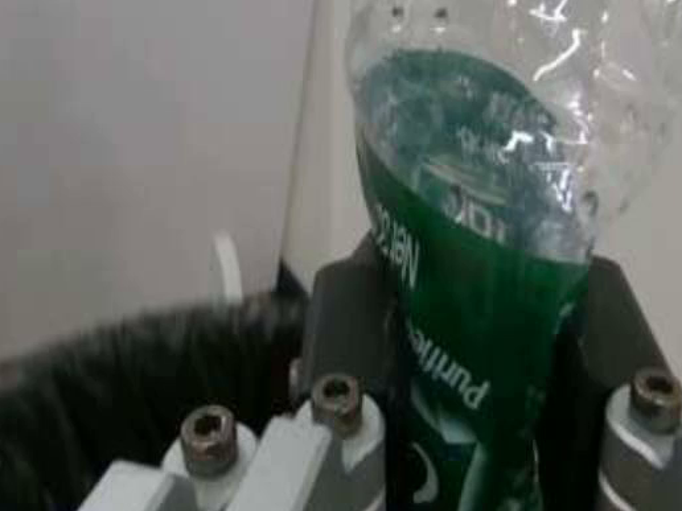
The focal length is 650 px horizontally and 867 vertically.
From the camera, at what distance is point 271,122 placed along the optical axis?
2.733 feet

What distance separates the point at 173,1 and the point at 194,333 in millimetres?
545

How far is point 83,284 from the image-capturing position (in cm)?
77.0

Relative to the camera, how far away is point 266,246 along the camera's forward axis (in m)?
0.902

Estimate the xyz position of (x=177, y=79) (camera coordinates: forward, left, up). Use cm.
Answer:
(74.1, 18.2, 14.9)

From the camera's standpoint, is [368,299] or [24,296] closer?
[368,299]

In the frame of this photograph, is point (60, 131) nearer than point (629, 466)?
No

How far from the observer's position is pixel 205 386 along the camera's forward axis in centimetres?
22.5

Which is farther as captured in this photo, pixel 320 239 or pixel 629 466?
pixel 320 239

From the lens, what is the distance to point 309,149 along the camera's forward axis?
85.6cm

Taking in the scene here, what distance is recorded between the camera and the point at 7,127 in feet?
2.170

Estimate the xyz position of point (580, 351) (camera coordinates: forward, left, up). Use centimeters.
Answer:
(9.5, -3.7, -1.1)

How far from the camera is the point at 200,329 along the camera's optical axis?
0.228 m

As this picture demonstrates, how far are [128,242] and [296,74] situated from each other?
0.257 meters

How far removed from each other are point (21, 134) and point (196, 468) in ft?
2.185

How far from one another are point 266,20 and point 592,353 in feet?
2.384

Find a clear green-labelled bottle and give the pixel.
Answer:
(484,222)

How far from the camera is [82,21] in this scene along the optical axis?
2.176 ft
